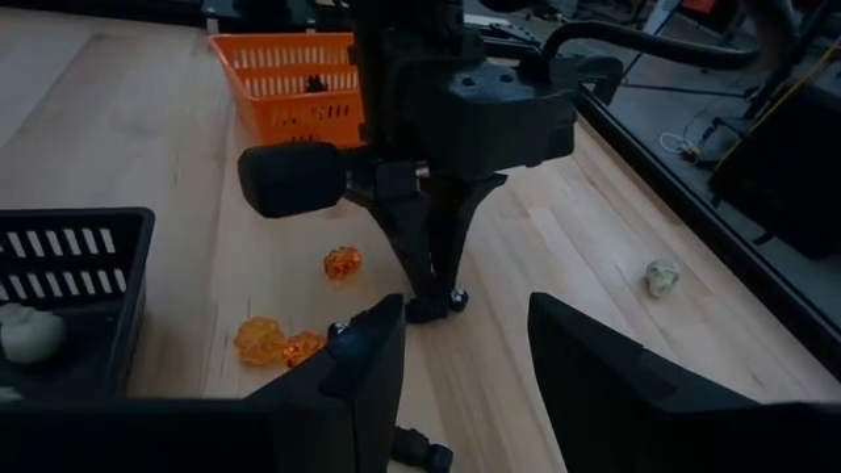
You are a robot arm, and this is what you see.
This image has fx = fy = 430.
Q: How much up or down, in gripper terms, separates the jaws' aim from the orange bin seen at (272, 63) in inches?
A: You need 3 in up.
Q: How far forward until the jaws are level with the orange bin seen at (272, 63) in inches?
A: 12 in or so.
Q: sideways offset the orange bin seen at (272, 63) vs gripper
In inches, please.
A: Should be 6 in to the left.
